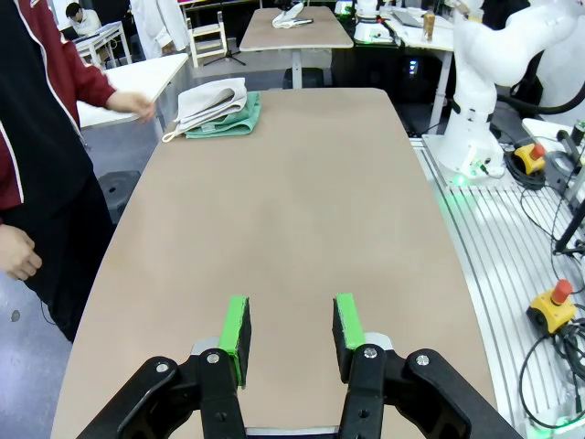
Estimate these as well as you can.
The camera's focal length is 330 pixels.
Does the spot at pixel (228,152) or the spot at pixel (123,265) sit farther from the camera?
The spot at pixel (228,152) is farther.
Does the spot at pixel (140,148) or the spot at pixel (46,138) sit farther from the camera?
The spot at pixel (140,148) is farther.
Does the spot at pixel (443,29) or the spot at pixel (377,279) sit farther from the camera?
The spot at pixel (443,29) is farther.
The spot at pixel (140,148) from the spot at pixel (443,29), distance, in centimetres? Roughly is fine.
Just about 243 cm.
